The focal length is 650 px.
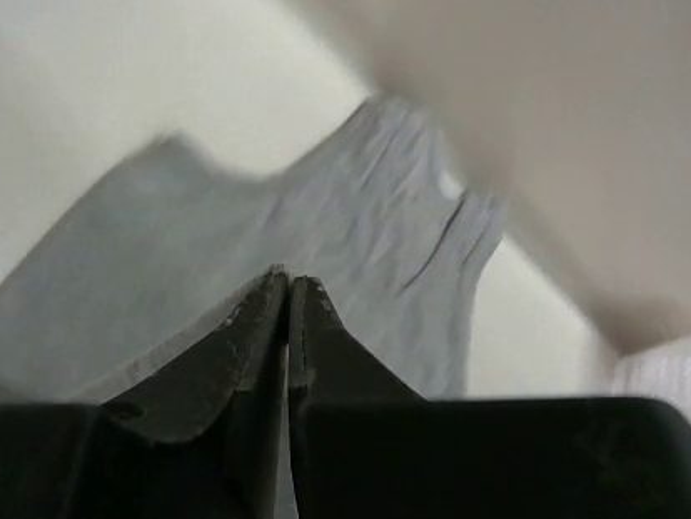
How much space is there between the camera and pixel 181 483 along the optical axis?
0.161 ft

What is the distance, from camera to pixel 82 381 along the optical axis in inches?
12.67

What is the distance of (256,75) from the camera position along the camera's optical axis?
1.430ft

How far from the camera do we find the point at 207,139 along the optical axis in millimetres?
399

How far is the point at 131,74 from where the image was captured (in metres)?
0.365

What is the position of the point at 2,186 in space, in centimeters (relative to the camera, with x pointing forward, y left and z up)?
(30.5, 16.7, 3.6)

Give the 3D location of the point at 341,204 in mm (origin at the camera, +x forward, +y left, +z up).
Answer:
(481, 4, 41)

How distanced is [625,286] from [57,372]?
1.804ft

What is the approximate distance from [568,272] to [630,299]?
71mm

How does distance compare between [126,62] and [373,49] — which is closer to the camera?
[126,62]

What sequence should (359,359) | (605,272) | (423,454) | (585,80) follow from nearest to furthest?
(423,454) < (359,359) < (585,80) < (605,272)

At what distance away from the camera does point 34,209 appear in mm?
314

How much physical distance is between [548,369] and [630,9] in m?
0.384

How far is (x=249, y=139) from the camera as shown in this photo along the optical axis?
42.4 cm

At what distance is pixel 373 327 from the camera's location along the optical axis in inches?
19.17

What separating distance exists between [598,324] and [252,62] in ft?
1.661

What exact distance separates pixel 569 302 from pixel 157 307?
1.639 feet

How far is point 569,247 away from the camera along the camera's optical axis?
2.081 ft

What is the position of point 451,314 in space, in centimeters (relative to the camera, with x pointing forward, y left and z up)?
(56.3, -8.9, -4.6)

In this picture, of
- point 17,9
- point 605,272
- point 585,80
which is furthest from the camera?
point 605,272

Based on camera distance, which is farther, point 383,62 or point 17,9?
point 383,62

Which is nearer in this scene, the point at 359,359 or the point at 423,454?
the point at 423,454

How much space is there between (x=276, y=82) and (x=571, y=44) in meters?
0.200
